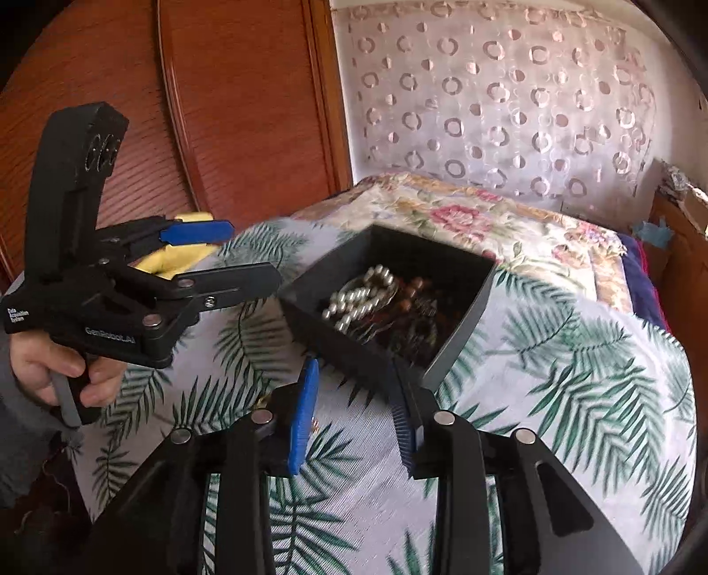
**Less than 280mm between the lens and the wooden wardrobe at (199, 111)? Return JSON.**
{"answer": false}

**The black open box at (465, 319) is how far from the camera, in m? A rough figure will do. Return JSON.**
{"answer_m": 0.16}

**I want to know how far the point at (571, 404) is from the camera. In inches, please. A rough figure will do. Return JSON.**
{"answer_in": 6}

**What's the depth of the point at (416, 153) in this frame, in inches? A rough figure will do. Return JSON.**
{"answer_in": 72}

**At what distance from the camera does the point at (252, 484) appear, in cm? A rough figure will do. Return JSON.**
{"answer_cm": 5}

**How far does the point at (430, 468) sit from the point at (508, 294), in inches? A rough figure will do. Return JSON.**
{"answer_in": 9}

